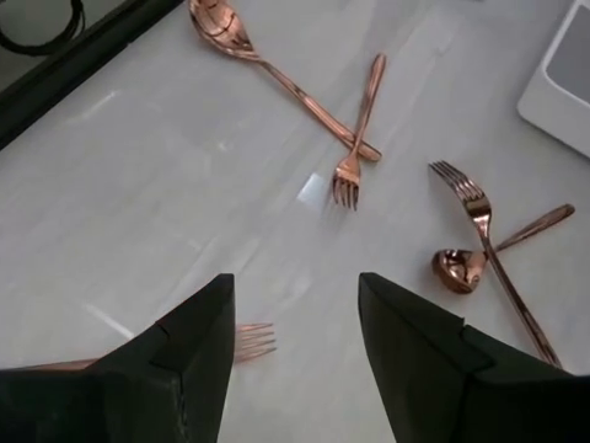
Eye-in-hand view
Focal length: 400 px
Input: Would a robot that believes the fork at (471, 195) is further right than the spoon at (219, 26) in this view be mistaken?
Output: no
Input: So that the arms' paths don't cross, which object should the right-hand arm in the image handle, the spoon at (219, 26) or the fork at (471, 195)?
Output: the fork
Input: If a banner gradually covered the image from the bottom up, which of the fork at (471, 195) or the copper utensil at (255, 340) would be hidden first?
Output: the copper utensil
